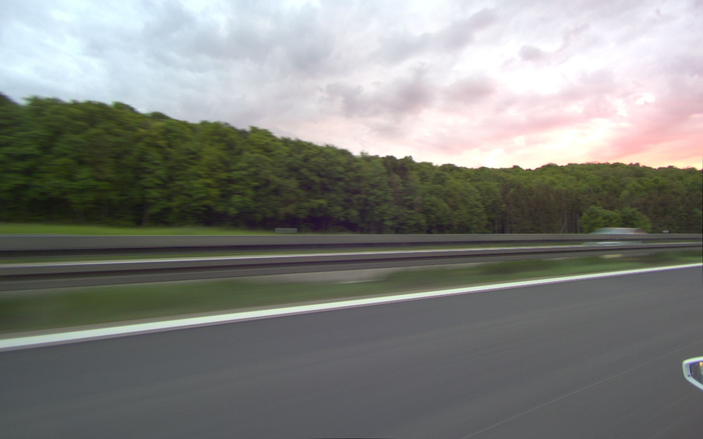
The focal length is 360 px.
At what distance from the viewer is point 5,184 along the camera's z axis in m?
75.5

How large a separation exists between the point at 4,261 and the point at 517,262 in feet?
41.1

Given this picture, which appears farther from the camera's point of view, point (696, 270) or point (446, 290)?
point (696, 270)

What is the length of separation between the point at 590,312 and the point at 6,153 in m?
105

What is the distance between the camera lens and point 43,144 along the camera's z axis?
7913cm

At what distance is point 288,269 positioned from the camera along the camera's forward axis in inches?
267

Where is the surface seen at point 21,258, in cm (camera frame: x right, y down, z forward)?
(-586, 61, 634)

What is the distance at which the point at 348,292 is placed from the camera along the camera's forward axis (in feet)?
23.4

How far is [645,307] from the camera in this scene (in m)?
6.64

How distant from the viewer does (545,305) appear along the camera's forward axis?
6.58 m

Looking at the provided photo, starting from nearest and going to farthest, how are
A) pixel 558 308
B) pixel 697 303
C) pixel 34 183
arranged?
pixel 558 308
pixel 697 303
pixel 34 183

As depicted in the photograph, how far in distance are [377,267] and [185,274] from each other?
3.79m

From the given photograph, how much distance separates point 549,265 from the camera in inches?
472

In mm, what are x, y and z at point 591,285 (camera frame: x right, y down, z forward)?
(5736, 1480, 8720)

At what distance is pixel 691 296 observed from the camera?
7.67 meters

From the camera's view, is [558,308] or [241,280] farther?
[241,280]

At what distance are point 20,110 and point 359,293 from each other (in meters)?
106

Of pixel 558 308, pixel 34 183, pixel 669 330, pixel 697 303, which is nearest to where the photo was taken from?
pixel 669 330

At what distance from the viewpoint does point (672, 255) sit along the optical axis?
1692 cm

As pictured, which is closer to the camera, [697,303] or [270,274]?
[270,274]

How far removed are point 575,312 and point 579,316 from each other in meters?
0.18

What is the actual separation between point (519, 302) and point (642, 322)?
1.81 metres

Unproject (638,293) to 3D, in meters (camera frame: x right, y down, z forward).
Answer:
(6.24, 1.50, 7.91)
